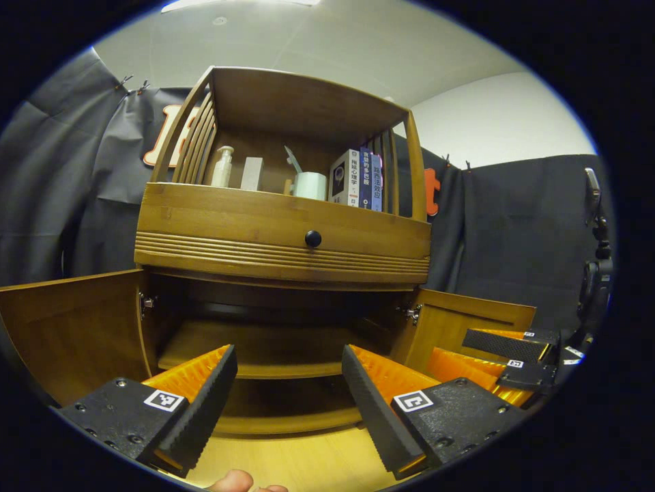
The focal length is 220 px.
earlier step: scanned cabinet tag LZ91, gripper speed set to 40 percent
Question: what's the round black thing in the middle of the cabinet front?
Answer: a drawer knob

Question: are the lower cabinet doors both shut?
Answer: no, they're both open

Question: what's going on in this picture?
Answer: a fisheye view shows black and orange gripper jaws in front of a wooden cabinet with its lower doors open and a few items, including books, on its upper shelf.

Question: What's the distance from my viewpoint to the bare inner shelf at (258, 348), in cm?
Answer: 41.6 cm.

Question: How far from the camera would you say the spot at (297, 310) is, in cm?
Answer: 66.2 cm.

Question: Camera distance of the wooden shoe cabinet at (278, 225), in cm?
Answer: 30.5 cm.

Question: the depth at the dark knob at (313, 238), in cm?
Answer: 31.2 cm.

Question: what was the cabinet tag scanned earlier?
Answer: LZ91

